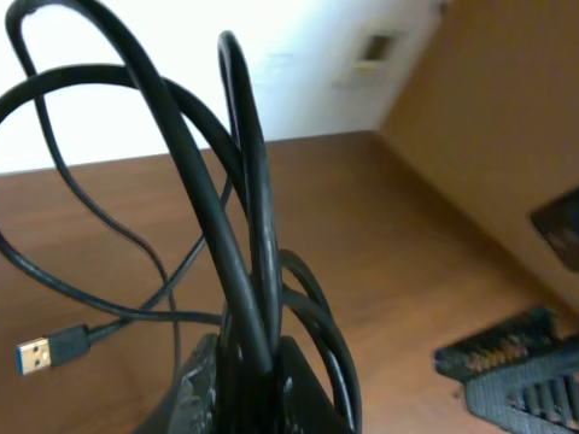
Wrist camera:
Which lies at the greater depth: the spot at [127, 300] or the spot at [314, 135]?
My answer is the spot at [314, 135].

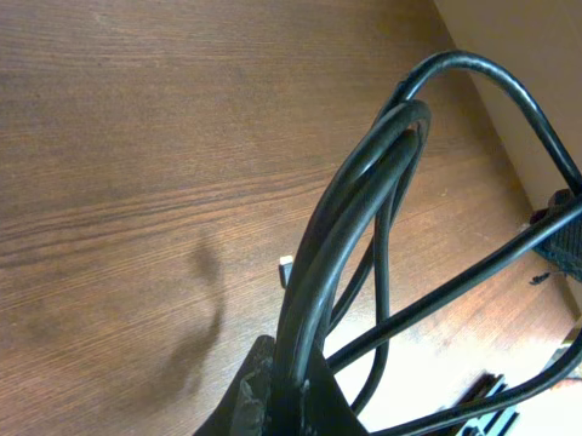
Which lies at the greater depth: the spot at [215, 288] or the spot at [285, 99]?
My answer is the spot at [285, 99].

